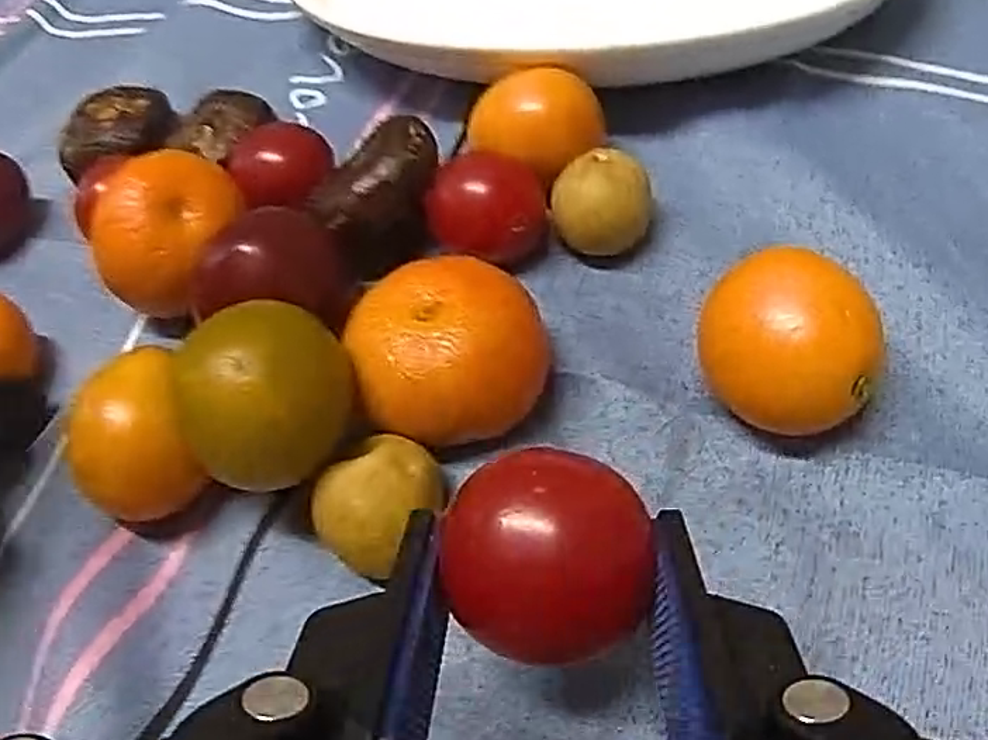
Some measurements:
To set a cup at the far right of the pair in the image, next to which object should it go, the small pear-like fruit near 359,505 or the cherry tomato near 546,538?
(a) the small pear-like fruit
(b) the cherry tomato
(b)
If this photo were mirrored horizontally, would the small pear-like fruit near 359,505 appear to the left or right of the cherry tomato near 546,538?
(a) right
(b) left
(a)
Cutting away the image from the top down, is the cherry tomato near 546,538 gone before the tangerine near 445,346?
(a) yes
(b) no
(b)
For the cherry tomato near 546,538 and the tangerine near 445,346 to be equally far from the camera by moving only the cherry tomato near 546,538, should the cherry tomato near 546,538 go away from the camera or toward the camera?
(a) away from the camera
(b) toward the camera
(a)
